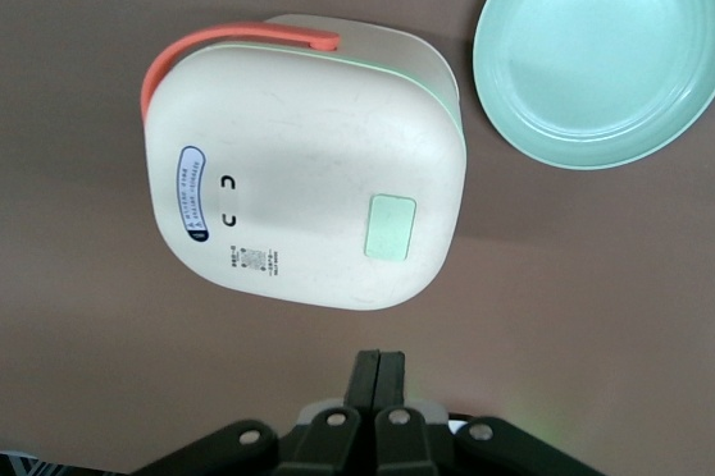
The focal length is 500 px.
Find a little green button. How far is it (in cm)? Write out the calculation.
Location: (391, 213)
Endpoints: (367, 225), (410, 230)
Apparent size = √((410 - 367)² + (230 - 225)²) = 43 px
Physical size ≈ 2.5 cm
Depth = focal length × physical size / apparent size = 500 × 2.5 / 43 = 29.1 cm
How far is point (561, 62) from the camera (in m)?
0.407
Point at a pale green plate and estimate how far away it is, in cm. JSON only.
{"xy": [608, 31], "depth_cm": 39.3}
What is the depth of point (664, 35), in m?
0.390
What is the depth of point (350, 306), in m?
0.322
